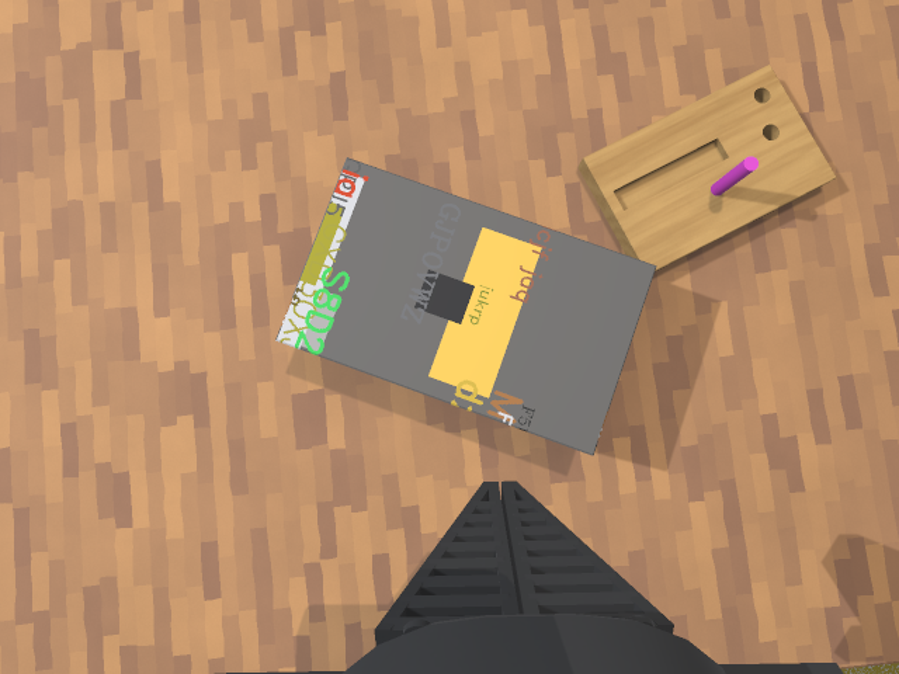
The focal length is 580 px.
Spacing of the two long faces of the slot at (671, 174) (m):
0.012
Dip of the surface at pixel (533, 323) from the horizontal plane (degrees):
0
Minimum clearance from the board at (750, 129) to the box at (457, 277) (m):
0.006
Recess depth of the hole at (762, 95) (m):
0.009
